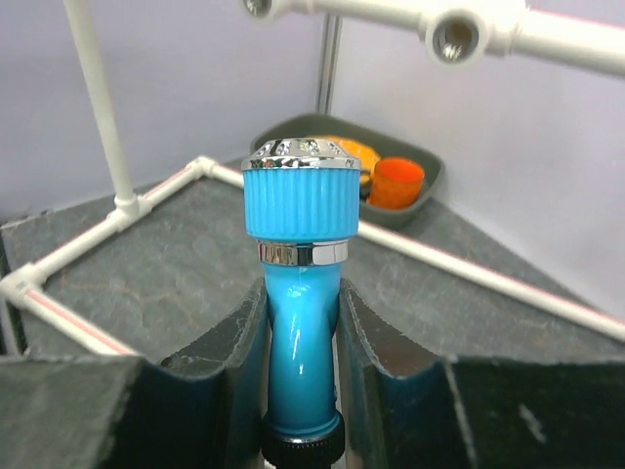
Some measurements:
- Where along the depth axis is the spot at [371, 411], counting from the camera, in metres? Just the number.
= 0.067
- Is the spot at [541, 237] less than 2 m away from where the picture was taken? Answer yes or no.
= Yes
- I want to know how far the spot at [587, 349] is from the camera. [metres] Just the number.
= 0.527
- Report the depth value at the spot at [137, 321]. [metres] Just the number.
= 0.498
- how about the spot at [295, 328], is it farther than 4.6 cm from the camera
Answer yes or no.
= Yes
